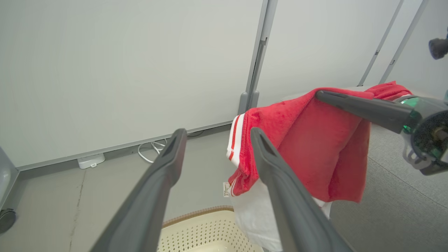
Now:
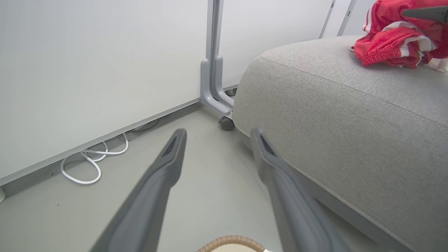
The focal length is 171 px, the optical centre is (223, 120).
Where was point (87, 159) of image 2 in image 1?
[154, 147]
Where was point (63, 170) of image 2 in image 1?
[139, 151]
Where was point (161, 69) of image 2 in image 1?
[213, 97]
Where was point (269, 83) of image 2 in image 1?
hidden
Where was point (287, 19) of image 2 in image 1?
[323, 65]
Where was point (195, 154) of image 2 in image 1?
[224, 161]
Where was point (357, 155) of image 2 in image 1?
hidden
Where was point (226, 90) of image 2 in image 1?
hidden
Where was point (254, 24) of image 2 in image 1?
[290, 69]
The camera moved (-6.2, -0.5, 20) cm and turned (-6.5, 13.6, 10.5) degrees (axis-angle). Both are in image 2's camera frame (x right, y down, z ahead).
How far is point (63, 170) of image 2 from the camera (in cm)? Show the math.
Match in image 1: (139, 151)
Lens distortion: too large to triangulate
Depth ≈ 48.0 cm
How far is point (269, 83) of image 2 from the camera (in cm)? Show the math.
Match in image 1: hidden, so can't triangulate
Depth ≈ 40.3 cm
